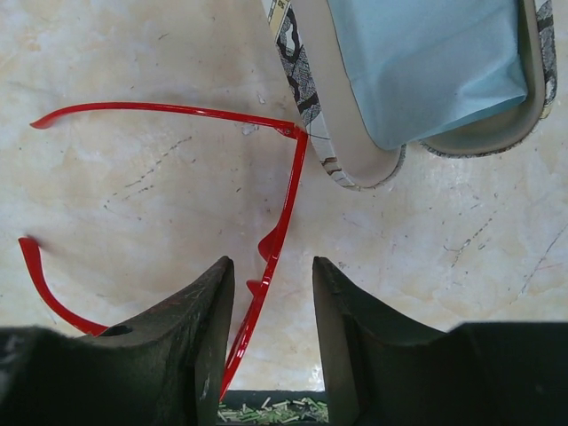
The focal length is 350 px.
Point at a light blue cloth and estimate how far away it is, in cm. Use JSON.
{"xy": [432, 67], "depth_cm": 13.6}
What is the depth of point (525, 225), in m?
0.178
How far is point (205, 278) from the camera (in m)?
0.116
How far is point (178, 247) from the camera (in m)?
0.203
